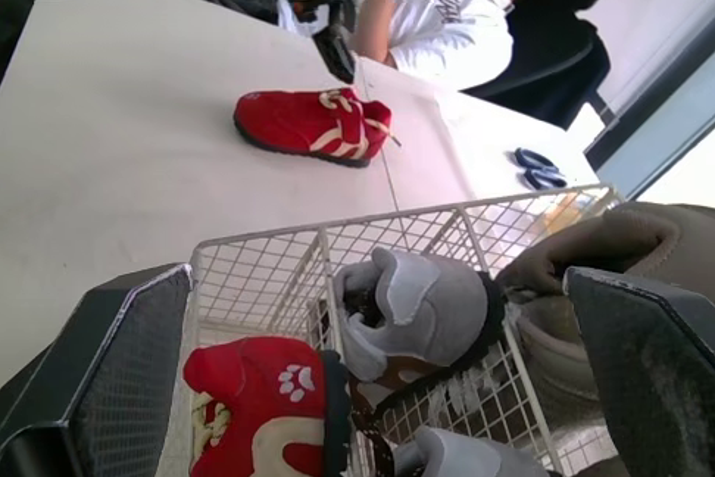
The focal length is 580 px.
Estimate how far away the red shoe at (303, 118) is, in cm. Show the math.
Physical size ≈ 16.2 cm
Opposite edges: (237, 106), (389, 135)
Apparent size = √((389 - 237)² + (135 - 106)²) = 155 px
Distance from the camera = focal length · physical size / apparent size = 580 · 16.2 / 155 = 60.6 cm
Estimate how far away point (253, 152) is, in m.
0.59
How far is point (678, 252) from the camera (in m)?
0.21
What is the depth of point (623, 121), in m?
1.09
